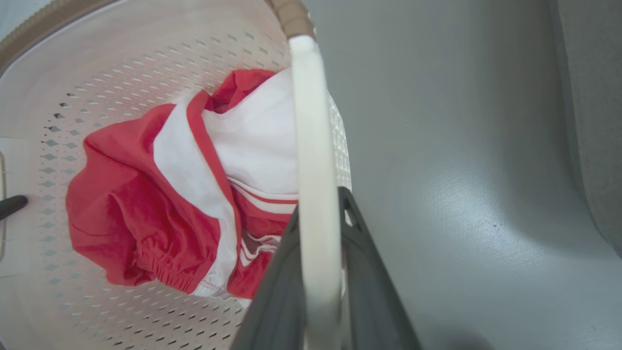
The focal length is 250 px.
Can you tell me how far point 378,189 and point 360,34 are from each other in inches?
5.21

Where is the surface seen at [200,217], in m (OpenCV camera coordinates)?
(-0.083, 0.032, 0.190)

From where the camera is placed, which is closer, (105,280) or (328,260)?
(328,260)

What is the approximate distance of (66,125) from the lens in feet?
0.694

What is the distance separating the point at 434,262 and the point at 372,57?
0.555 feet

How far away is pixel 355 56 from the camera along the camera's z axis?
21.1cm

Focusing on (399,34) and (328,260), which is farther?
(399,34)

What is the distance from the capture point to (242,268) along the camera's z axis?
0.198 m

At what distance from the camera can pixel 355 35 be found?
0.211m

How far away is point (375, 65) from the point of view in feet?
0.670

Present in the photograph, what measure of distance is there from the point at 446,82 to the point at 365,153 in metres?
0.080

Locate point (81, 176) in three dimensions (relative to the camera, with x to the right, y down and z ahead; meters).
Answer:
(-0.186, 0.001, 0.200)

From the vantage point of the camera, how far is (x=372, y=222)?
7.75 inches

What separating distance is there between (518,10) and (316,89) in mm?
205

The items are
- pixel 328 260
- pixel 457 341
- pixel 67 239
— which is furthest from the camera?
pixel 67 239

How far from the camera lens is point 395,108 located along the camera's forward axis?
7.75 inches

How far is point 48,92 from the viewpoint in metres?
0.192

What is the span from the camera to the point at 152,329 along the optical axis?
0.207 meters

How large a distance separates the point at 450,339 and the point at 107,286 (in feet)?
0.931

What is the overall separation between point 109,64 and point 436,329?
0.316 m

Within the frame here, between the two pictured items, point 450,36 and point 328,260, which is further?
point 450,36

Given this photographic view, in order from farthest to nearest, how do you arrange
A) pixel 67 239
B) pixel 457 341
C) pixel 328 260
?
pixel 67 239, pixel 457 341, pixel 328 260

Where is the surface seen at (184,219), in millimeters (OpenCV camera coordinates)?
(-98, 35, 196)
